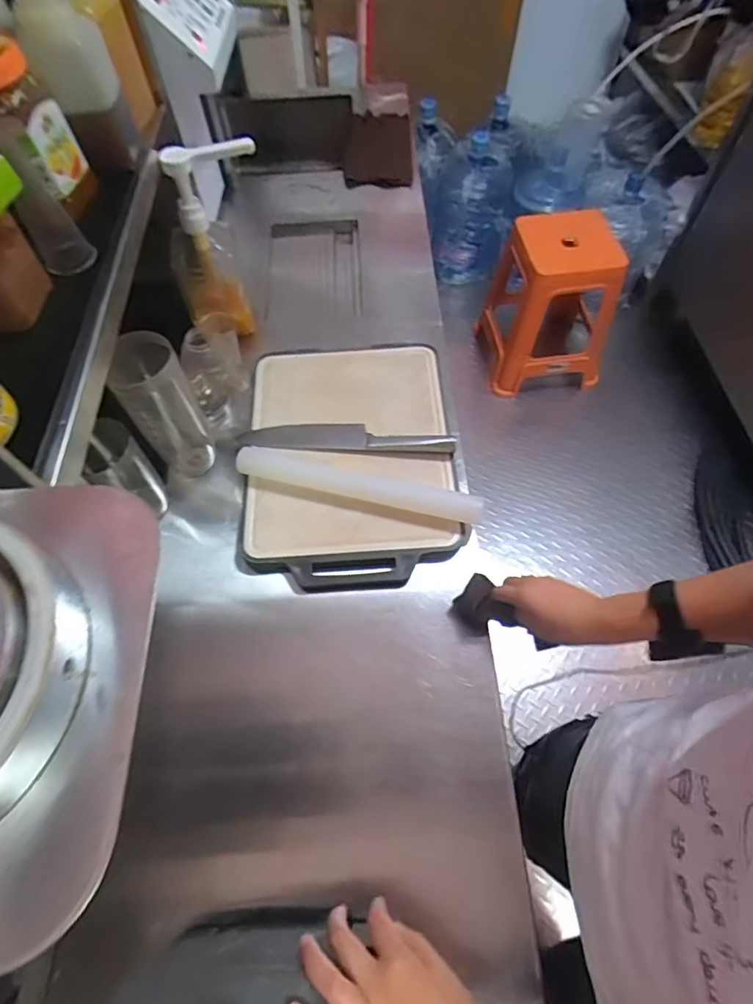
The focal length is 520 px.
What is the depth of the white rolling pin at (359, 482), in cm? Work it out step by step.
Edge pixels: (236, 457), (483, 509)
Real span across the view ~ 35.0 cm
Apparent span = sqrt((483 - 236)**2 + (509 - 457)**2) = 252 px
Depth = focal length * real span / apparent span = 520 * 35.0 / 252 = 72.2 cm
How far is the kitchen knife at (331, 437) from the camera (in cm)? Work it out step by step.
Edge pixels: (235, 437), (457, 440)
Real span across the view ~ 32.9 cm
Apparent span = sqrt((457 - 235)**2 + (440 - 437)**2) = 222 px
Depth = focal length * real span / apparent span = 520 * 32.9 / 222 = 77.1 cm
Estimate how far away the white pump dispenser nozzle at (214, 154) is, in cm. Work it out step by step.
Edge pixels: (160, 166), (252, 139)
Real span across the view ~ 13.3 cm
Apparent span = sqrt((252 - 160)**2 + (166 - 139)**2) = 96 px
Depth = focal length * real span / apparent span = 520 * 13.3 / 96 = 72.0 cm
